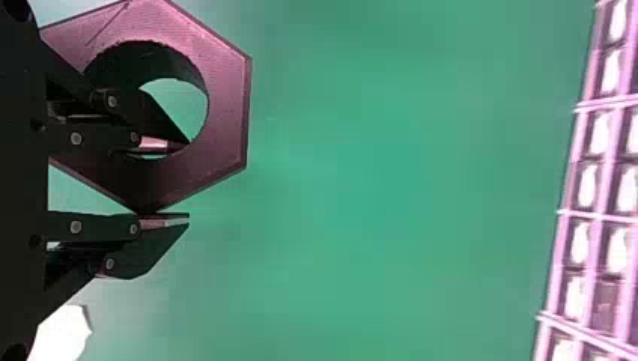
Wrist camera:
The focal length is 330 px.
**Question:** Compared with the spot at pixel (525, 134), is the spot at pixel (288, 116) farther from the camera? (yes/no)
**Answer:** no

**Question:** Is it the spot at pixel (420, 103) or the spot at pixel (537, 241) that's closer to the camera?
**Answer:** the spot at pixel (420, 103)

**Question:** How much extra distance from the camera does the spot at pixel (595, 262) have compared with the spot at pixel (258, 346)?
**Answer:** approx. 12.6 cm

